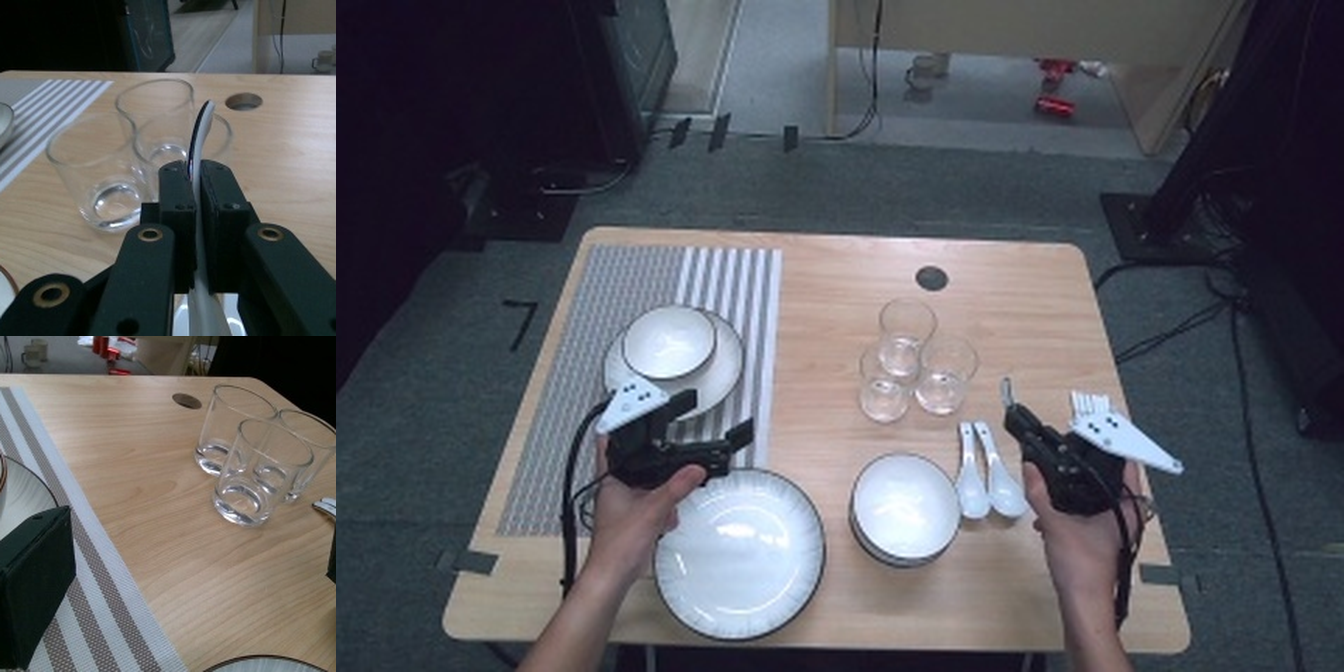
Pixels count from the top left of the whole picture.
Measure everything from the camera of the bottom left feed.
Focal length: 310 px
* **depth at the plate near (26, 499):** 23.8 cm.
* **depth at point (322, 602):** 26.6 cm.
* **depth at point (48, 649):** 18.5 cm.
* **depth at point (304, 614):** 25.1 cm.
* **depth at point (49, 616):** 8.2 cm.
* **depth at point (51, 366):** 189.4 cm.
